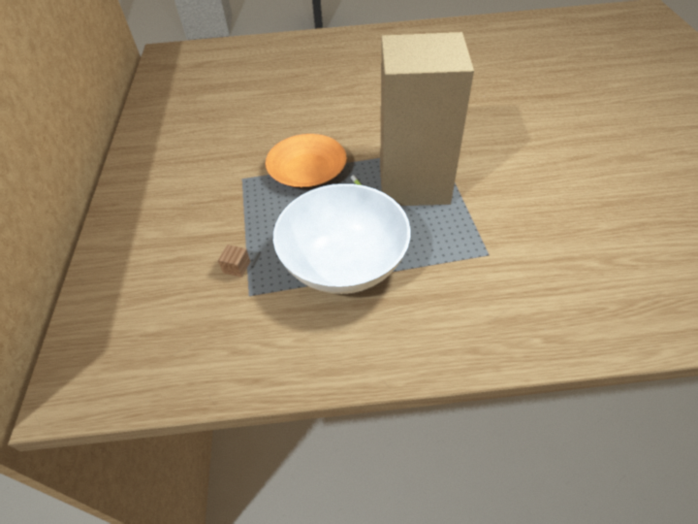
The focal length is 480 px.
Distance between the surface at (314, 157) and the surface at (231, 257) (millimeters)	278
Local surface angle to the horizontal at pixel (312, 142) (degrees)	39
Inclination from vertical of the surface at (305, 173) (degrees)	90
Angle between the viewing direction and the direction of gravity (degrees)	39
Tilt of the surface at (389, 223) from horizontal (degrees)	60
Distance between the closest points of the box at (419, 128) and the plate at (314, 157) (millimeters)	59
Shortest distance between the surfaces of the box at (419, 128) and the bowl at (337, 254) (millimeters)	36
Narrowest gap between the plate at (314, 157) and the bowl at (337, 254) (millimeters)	69
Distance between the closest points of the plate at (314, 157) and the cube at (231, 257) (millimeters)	152
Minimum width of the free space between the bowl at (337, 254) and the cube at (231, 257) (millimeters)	57
